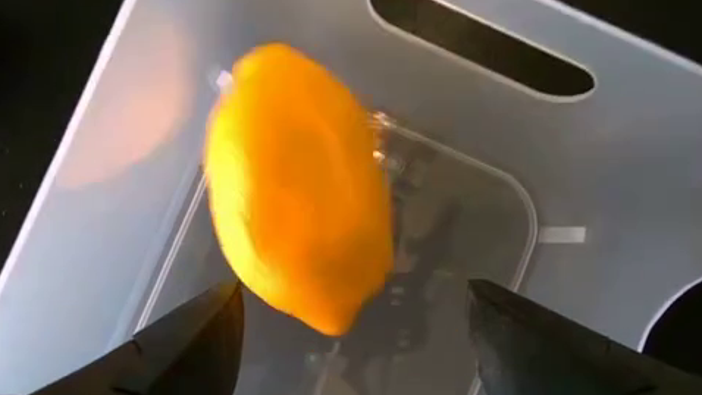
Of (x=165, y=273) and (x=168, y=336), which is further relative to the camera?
(x=165, y=273)

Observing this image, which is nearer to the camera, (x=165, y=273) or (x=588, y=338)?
(x=588, y=338)

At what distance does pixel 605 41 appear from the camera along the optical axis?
9.8 cm

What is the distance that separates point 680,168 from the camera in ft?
0.387

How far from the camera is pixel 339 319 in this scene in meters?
0.125

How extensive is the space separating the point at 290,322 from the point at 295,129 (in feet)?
0.256

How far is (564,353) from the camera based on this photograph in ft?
0.237

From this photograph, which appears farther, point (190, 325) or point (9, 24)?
point (9, 24)

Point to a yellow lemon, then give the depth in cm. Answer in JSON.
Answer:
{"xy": [292, 203], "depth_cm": 11.3}

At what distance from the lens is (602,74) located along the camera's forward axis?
0.353 ft

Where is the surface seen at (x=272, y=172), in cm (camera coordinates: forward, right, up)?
(11.0, -1.8, 0.6)

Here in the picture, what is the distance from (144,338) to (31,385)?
66 millimetres

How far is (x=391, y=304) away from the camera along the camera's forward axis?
16.9 cm

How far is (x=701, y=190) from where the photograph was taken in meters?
0.114

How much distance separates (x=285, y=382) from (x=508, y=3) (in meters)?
0.132

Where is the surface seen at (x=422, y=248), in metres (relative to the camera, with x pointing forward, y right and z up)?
(0.172, 0.025, -0.019)

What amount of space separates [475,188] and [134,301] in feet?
0.415

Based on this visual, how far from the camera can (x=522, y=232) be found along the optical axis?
0.585 ft
